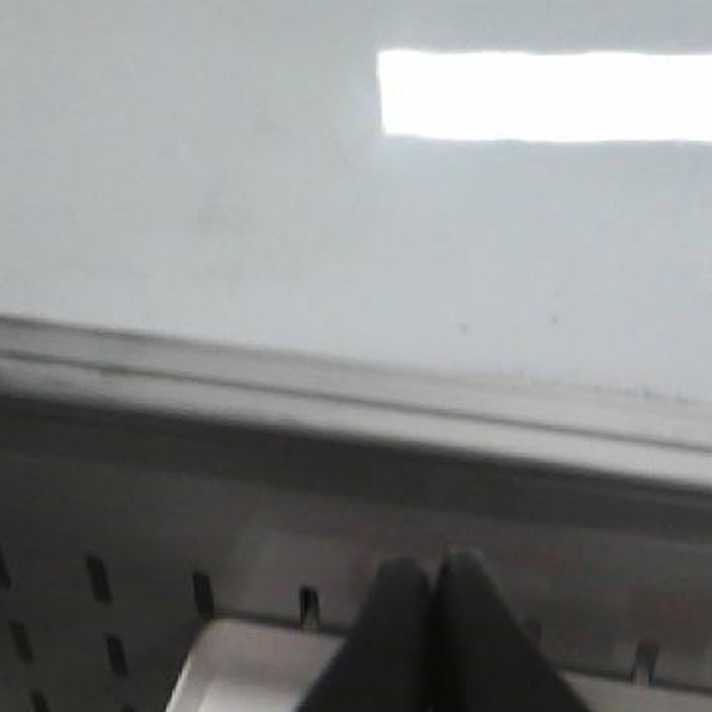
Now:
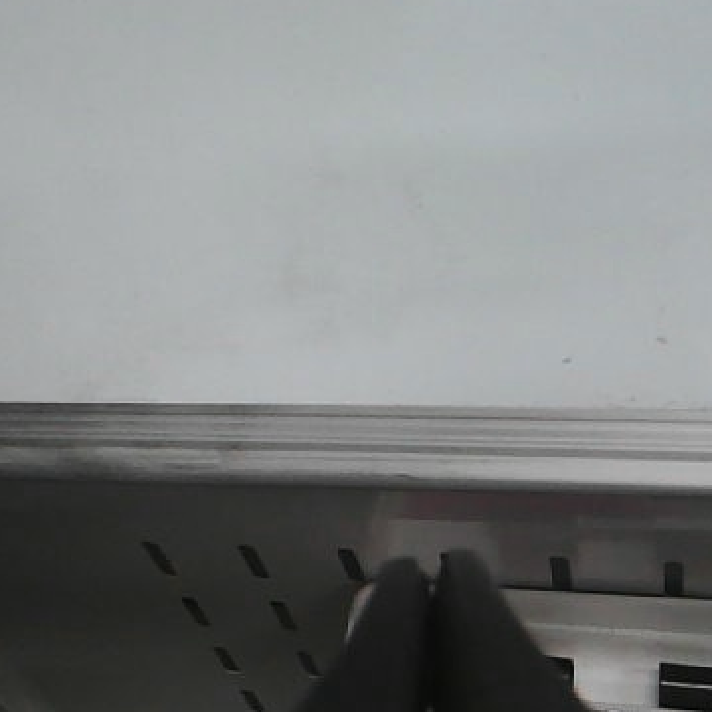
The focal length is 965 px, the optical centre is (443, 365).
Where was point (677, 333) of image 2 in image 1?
[570, 318]
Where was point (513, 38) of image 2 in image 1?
[456, 46]
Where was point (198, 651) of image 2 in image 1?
[10, 694]
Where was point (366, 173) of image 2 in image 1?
[302, 139]
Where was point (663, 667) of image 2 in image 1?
out of view
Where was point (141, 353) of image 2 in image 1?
[42, 272]
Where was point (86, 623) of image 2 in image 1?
out of view
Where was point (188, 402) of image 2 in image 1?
[81, 325]
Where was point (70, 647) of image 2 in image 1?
out of view
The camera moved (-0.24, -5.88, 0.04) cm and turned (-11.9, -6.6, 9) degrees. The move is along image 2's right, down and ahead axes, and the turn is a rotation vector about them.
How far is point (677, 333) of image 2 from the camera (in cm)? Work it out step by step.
Same point in image 1: (570, 318)
Lens distortion: small
With the camera's turn undone = (570, 318) rotated by (11.9, 6.6, -9) degrees = (666, 79)
Shift in y = 79 - 333 = -254 px
Pixels from centre = 79 - 365 = -286 px
Depth = (focal length * move down - pixels from centre * move ahead) / shift = (965 * (-5.88) - (-286) * 0.04) / (-254) = (-5674.2 - (-11.44)) / (-254) = -5662.76 / (-254) = 22.3 cm
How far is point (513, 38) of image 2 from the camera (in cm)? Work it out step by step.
Same point in image 1: (456, 46)
Lens distortion: small
With the camera's turn undone = (456, 46) rotated by (11.9, 6.6, -9) degrees = (502, -205)
Shift in y = -205 - 38 = -243 px
Pixels from centre = -205 - 365 = -570 px
Depth = (focal length * move down - pixels from centre * move ahead) / shift = (965 * (-5.88) - (-570) * 0.04) / (-243) = (-5674.2 - (-22.8)) / (-243) = -5651.4 / (-243) = 23.3 cm
